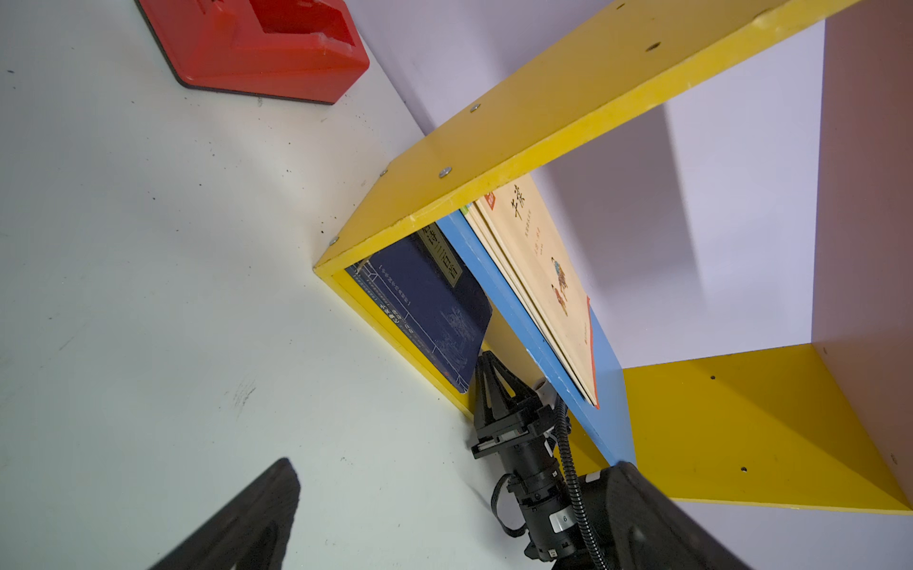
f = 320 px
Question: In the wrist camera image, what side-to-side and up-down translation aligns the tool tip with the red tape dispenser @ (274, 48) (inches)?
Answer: Left by 5.2 inches, up by 5.2 inches.

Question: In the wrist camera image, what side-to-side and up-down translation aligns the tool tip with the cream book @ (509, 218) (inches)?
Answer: Right by 1.9 inches, up by 0.7 inches.

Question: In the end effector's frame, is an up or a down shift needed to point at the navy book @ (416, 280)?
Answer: Down.

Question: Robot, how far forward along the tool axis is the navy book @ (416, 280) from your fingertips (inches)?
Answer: 9.9 inches.

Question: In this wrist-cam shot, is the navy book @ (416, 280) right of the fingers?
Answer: No.

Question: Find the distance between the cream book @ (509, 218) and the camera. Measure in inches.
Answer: 10.7 inches.

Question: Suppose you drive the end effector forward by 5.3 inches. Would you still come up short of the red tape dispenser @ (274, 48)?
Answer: Yes.

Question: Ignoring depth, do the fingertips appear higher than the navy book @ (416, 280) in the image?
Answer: No.

